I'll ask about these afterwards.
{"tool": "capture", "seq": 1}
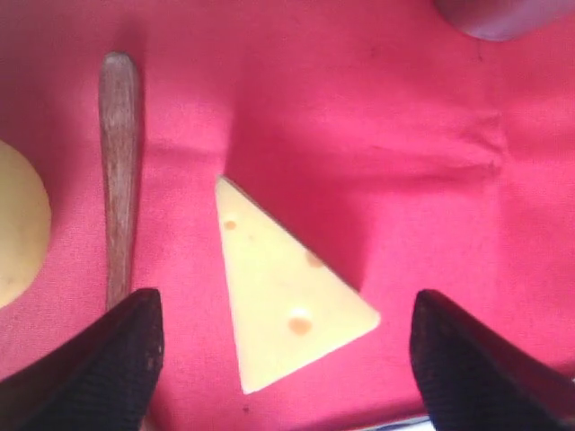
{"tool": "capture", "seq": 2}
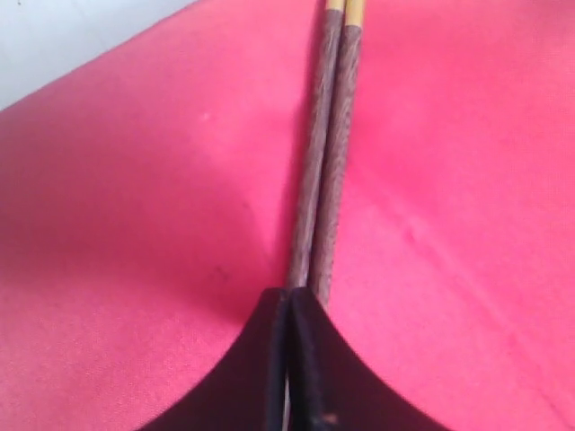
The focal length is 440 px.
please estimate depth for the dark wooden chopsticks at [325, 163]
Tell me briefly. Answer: 14.6 centimeters from the camera.
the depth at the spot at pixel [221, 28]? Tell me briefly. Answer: Estimated at 15.3 centimeters.
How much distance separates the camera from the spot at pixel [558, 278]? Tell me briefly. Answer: About 14.4 centimeters.
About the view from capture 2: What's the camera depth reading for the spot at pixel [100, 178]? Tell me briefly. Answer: Close to 13.8 centimeters.
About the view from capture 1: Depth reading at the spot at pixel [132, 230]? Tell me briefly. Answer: 16.7 centimeters or so.
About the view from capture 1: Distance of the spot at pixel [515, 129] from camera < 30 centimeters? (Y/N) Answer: Y
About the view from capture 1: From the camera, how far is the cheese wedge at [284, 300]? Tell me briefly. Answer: Looks like 13.9 centimeters.
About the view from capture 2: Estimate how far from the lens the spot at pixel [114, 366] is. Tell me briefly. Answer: The spot at pixel [114, 366] sits about 12.6 centimeters away.
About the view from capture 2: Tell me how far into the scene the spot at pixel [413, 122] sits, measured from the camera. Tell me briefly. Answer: Close to 15.3 centimeters.
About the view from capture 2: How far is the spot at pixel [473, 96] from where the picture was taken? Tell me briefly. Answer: Approximately 15.7 centimeters.
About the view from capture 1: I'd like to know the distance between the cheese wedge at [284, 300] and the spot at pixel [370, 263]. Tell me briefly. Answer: ~4.8 centimeters
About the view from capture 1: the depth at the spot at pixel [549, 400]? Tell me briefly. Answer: Close to 6.9 centimeters.
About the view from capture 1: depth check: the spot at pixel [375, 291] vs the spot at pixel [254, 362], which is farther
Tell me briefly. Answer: The spot at pixel [375, 291] is farther.
